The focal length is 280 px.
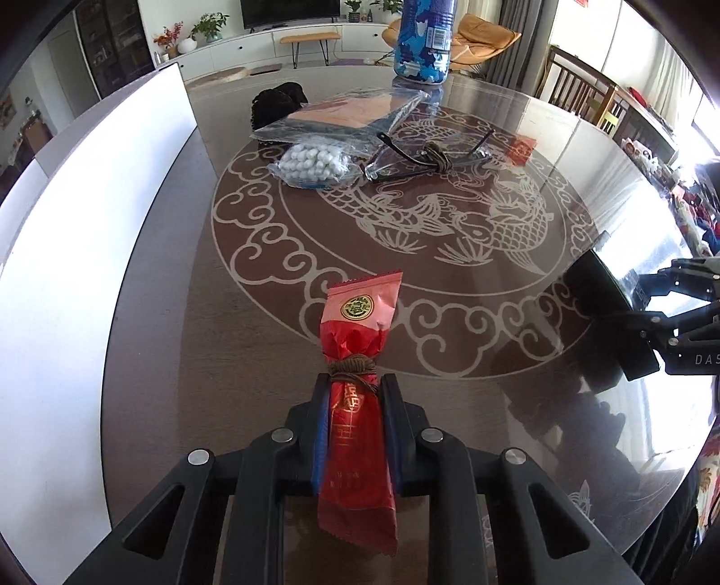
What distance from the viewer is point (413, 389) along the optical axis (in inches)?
5.23

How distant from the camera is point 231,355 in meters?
0.138

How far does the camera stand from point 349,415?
0.333 feet

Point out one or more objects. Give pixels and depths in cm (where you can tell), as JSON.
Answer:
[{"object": "patterned glass table", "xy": [450, 224]}, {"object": "flat plastic-wrapped pack", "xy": [351, 112], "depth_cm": 19.6}, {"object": "black cloth", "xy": [278, 101], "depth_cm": 20.0}, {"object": "blue can", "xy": [425, 41]}, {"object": "red snack packet", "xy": [358, 404], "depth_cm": 10.4}, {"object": "white board", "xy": [68, 251]}]

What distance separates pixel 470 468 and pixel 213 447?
12.1cm

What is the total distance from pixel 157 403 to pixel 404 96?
14.43 inches

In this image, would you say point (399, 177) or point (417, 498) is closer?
point (417, 498)

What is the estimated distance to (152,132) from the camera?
168mm

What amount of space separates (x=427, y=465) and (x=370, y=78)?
1.561ft

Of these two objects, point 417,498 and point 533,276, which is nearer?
point 417,498

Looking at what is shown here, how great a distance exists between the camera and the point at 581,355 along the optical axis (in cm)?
13.9

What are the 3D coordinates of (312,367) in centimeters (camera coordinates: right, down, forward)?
(-2.0, 2.8, 13.7)

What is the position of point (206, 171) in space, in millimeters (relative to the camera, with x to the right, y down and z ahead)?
(-135, -130, 206)

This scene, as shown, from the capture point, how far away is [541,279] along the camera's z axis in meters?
0.163

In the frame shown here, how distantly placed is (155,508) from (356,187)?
213mm

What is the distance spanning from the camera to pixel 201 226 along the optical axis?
0.177m

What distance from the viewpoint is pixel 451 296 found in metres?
0.155

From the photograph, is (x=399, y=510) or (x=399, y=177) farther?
(x=399, y=177)
